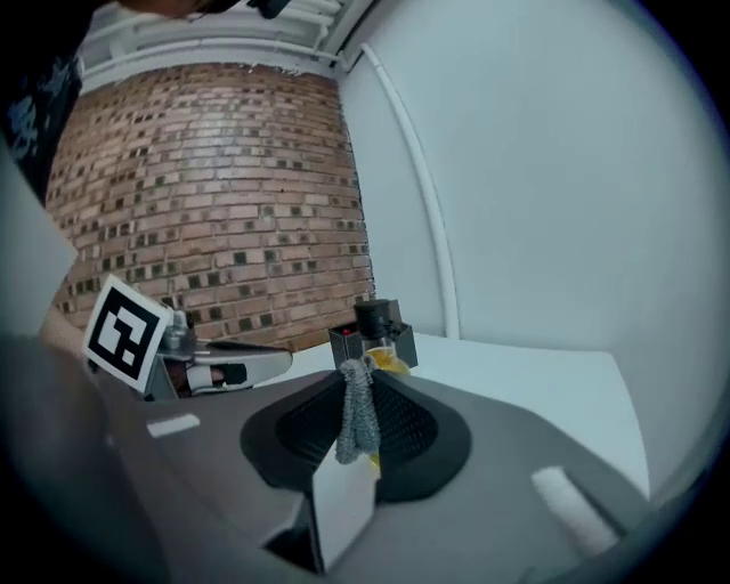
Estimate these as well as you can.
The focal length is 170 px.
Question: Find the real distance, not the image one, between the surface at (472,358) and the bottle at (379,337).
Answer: 34.7cm

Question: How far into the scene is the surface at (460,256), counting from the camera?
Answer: 45.7cm

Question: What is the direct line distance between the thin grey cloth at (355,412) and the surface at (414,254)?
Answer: 57.7cm

